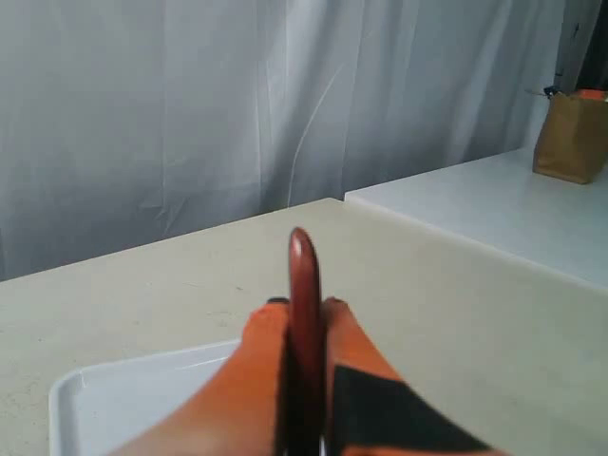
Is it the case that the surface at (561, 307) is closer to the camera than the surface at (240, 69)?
yes
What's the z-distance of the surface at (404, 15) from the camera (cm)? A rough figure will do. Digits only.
108
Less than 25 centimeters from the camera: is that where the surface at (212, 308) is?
no
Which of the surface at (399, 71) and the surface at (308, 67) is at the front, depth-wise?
surface at (308, 67)
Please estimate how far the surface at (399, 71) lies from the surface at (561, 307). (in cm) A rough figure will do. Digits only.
70
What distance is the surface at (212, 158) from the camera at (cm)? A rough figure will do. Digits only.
83
